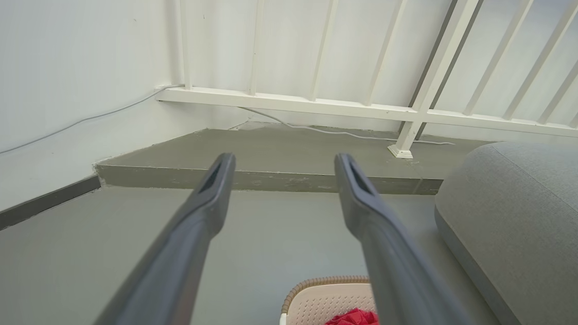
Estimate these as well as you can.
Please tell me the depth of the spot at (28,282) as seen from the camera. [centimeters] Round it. 45 cm
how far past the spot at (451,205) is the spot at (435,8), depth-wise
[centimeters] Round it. 24 cm
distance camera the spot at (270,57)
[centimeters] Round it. 91 cm
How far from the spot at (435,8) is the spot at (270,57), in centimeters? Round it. 62 cm
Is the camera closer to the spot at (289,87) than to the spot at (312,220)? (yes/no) no
